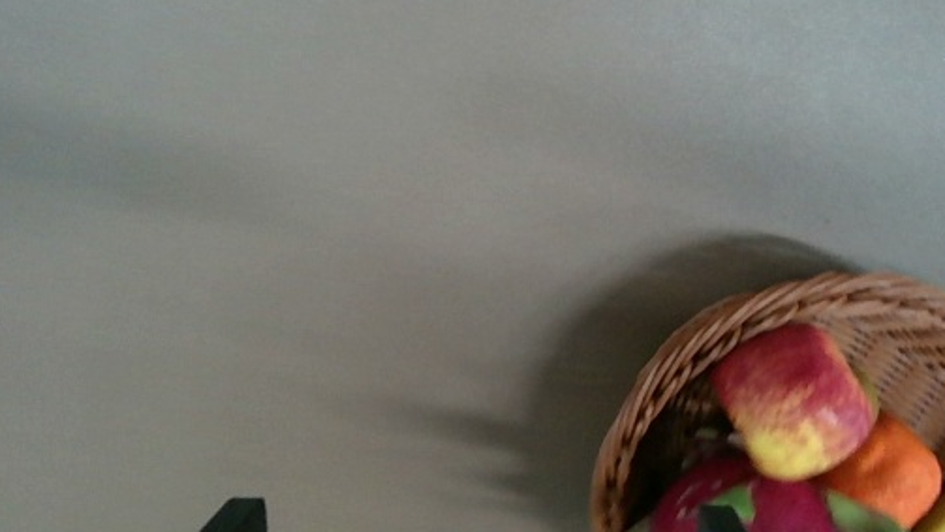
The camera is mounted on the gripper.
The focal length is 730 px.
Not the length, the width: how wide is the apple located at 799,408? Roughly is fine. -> 0.06 metres
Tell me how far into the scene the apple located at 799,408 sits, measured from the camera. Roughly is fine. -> 0.32 metres
